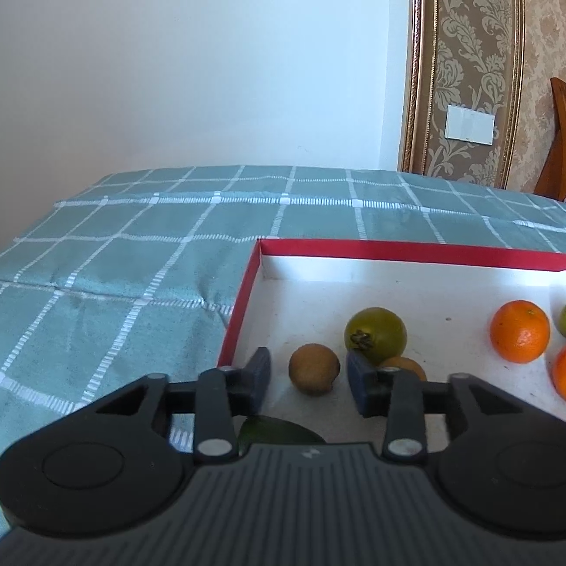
To centre the large olive-green tomato at (376,334), which direction would be counterproductive to pan, right or left? Answer in JSON. Answer: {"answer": "left"}
If I pad the canvas so the large olive-green tomato at (376,334) ends up centred, which side needs the extra padding, right or left? Answer in JSON. Answer: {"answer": "right"}
